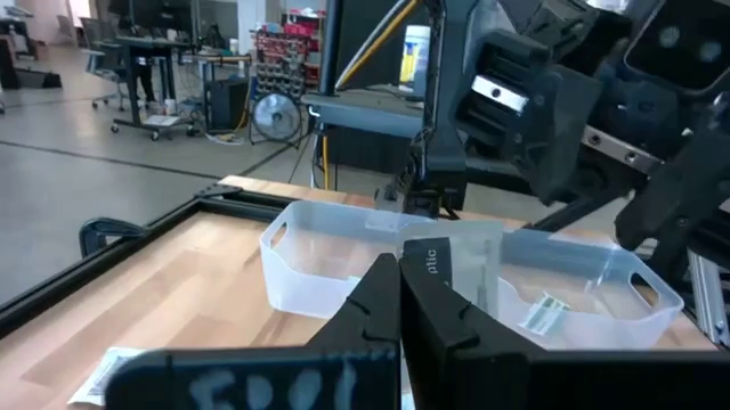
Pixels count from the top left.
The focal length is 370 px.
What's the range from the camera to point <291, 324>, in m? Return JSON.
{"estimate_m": 0.392}

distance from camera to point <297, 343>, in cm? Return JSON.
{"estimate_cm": 36.8}

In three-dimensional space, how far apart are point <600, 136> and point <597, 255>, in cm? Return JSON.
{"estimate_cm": 34.8}

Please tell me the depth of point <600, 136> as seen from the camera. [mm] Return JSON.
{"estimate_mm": 200}

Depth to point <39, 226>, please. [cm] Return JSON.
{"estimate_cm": 205.0}

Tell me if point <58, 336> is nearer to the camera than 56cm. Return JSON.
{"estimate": true}

